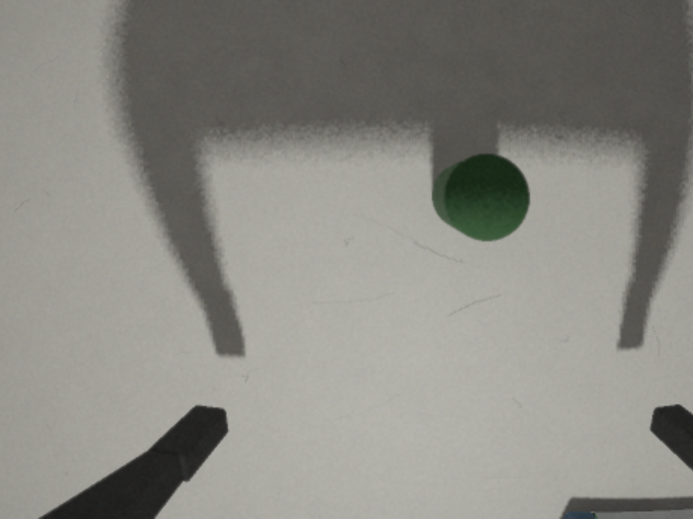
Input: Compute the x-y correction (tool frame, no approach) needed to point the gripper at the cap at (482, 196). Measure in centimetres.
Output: right: 0.5 cm, up: 5.4 cm
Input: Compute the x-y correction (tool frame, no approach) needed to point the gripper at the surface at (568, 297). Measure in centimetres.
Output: right: 3.6 cm, up: 2.7 cm
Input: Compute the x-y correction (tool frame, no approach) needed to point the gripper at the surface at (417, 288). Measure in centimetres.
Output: left: 0.7 cm, up: 3.1 cm
